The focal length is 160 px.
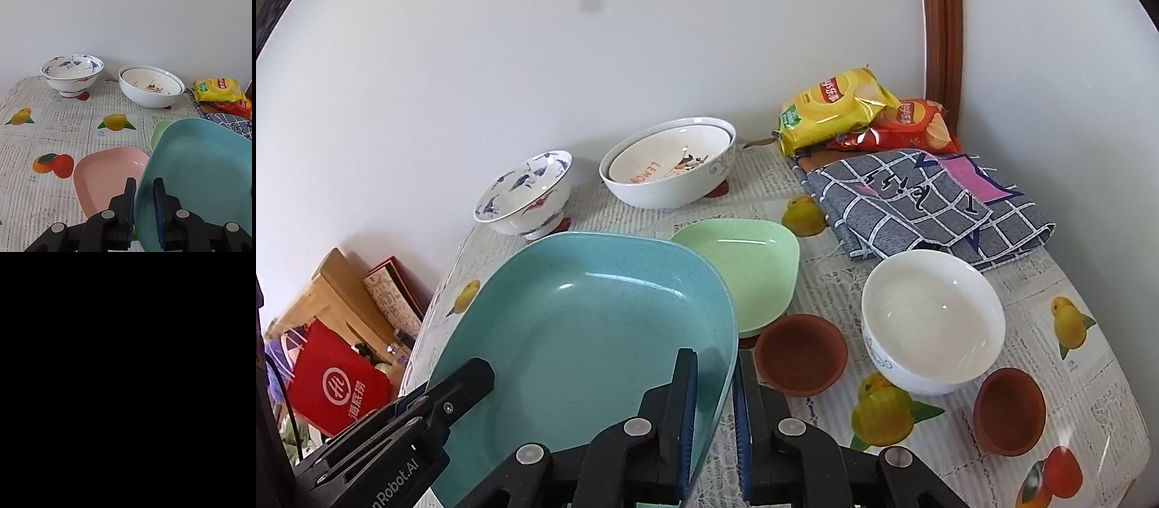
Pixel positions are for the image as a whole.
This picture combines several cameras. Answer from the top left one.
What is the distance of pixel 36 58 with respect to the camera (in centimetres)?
47.9

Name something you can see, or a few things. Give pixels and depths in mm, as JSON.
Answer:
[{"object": "large teal plate", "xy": [205, 174], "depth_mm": 140}, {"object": "fruit-print cloth", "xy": [22, 148], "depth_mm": 293}, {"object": "pink plate", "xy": [109, 172], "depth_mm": 281}, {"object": "blue-patterned bowl", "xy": [72, 73], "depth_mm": 490}]

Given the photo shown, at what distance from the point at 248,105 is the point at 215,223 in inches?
21.49

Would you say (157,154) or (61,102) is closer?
(157,154)

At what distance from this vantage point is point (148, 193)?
4.52 inches

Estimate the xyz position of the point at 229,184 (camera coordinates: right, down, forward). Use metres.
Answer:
(0.105, 0.058, 0.135)

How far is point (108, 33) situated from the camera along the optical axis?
46.5 centimetres

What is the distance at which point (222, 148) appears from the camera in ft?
0.50

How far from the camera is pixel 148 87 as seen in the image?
1.719 feet

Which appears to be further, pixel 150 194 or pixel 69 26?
pixel 69 26

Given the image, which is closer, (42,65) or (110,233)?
(110,233)

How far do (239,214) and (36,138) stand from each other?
1.226 ft

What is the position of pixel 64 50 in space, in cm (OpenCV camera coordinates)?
(-21.0, -25.5, 48.3)

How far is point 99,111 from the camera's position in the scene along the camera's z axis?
16.25 inches

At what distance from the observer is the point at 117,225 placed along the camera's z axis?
0.07m

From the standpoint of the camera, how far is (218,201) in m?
0.12

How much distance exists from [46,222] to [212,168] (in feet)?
0.81

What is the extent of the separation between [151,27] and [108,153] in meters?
0.42
